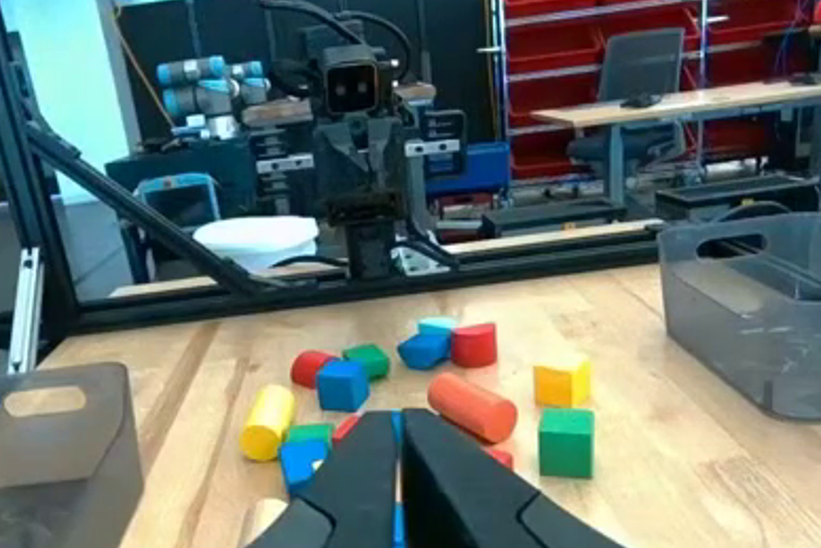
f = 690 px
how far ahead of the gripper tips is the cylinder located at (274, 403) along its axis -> 34.2 cm.
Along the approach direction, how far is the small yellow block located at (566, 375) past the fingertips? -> 33.0 cm.
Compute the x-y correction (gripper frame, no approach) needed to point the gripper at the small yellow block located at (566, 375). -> 15.1 cm to the right and 14.6 cm down.
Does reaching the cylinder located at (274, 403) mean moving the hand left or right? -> Left.
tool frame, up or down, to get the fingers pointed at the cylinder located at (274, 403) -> Down.
